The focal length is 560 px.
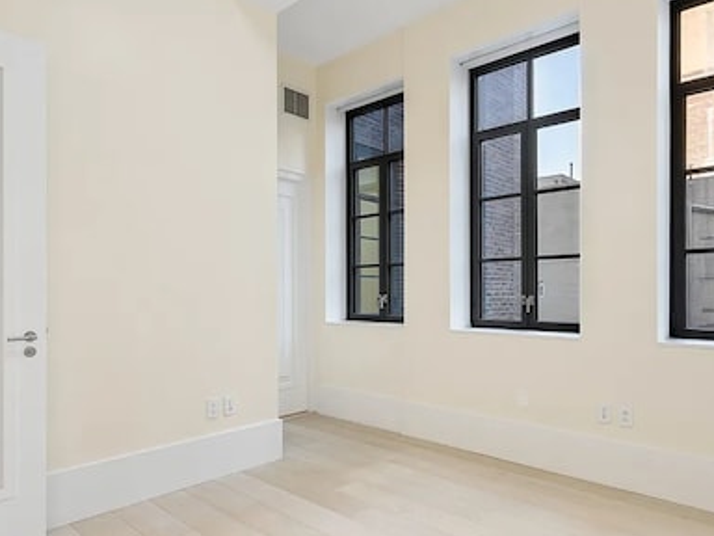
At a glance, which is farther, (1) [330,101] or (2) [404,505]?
(1) [330,101]

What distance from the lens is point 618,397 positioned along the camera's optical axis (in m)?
3.14

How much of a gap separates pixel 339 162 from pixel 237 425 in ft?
8.98

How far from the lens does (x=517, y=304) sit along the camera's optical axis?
154 inches

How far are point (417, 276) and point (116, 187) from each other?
2.22 meters

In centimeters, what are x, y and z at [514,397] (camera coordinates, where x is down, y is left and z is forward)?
(87, -105, 365)

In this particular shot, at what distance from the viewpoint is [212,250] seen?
3.47m

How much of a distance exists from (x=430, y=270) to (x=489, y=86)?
144cm

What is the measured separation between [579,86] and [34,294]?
3337 mm

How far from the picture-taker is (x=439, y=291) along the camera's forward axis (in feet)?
13.6

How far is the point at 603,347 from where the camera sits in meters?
3.23

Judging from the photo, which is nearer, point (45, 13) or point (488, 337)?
point (45, 13)

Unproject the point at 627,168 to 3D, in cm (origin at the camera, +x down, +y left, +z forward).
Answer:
(-56, -155, 316)

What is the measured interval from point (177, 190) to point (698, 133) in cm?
296

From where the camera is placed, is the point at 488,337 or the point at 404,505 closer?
the point at 404,505

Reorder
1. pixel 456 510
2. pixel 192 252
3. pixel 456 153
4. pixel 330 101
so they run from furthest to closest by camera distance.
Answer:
pixel 330 101 > pixel 456 153 > pixel 192 252 > pixel 456 510

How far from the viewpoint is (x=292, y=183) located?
5.21 meters

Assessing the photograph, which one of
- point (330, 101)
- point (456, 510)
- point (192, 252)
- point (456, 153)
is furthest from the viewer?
point (330, 101)

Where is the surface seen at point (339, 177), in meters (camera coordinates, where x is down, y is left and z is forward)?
(-0.83, 0.16, 5.30)

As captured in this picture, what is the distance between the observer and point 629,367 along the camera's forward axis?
311cm

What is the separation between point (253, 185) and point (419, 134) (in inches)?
55.4

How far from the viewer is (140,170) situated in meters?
3.13

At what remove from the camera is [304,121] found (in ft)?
17.1
